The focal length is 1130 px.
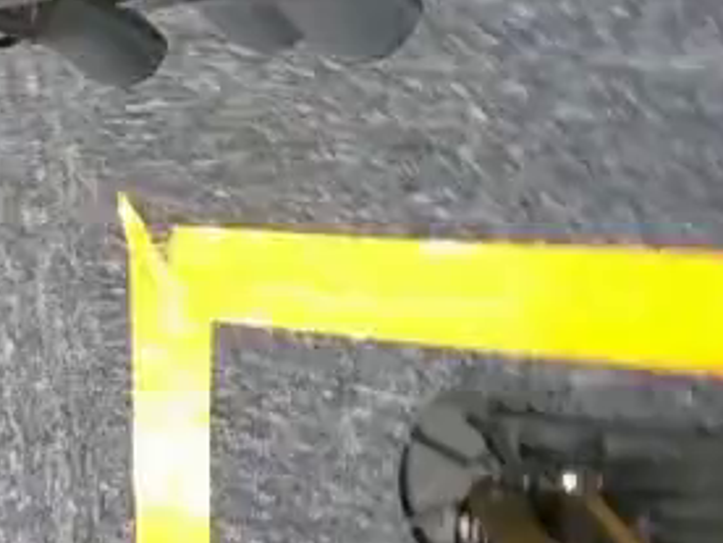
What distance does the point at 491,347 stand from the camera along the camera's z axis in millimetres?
742

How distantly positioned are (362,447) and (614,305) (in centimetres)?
19.6

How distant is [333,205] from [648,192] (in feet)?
0.650

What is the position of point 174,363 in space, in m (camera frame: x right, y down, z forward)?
(-0.143, 0.070, 0.847)

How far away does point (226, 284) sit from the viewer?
2.688ft

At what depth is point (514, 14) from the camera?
2.316ft

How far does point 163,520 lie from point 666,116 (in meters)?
0.470

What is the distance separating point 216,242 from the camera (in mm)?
817

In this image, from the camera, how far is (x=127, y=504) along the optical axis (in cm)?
89.2

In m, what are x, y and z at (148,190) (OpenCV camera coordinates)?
(-0.161, -0.061, 0.837)

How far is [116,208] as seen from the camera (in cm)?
84.9

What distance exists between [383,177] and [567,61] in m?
0.133

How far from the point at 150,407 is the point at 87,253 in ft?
0.430

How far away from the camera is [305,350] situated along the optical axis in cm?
80.0

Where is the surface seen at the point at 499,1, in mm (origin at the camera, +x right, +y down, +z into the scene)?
(77, -160, 709)

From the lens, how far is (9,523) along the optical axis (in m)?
0.950

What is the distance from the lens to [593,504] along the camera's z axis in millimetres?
651

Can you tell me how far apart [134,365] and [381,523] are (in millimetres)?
225
